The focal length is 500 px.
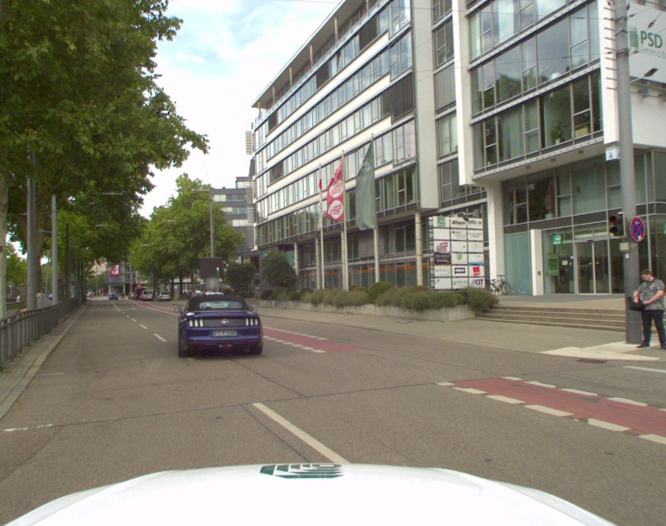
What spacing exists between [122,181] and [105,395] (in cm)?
915

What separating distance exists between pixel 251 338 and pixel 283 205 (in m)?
47.6

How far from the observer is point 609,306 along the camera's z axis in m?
17.3

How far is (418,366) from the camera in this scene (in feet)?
31.4

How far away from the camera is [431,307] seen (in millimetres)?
20231

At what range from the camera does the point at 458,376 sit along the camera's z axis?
8.43m

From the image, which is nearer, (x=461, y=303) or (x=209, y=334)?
(x=209, y=334)

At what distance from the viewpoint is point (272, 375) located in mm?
8436

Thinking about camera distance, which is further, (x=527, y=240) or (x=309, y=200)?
(x=309, y=200)

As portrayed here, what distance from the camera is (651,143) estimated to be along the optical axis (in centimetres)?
2243

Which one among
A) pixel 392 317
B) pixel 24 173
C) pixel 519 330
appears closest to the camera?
pixel 24 173

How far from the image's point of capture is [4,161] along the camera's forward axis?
36.1 feet

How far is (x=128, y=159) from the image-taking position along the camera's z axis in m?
11.8

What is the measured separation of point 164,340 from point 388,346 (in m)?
7.15

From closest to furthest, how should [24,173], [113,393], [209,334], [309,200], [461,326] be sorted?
1. [113,393]
2. [209,334]
3. [24,173]
4. [461,326]
5. [309,200]

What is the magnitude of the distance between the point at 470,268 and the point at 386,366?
12.7 metres

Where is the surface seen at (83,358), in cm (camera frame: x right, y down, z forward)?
(-592, 224, 1124)

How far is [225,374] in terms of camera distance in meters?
8.68

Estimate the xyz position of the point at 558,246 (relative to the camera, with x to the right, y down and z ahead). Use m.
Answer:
(12.20, -0.85, 28.42)

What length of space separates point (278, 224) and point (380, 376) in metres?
51.5

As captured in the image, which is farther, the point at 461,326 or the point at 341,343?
the point at 461,326

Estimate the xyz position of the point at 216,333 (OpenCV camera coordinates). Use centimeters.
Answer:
(-241, 143, 995)

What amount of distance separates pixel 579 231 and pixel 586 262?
3332 mm
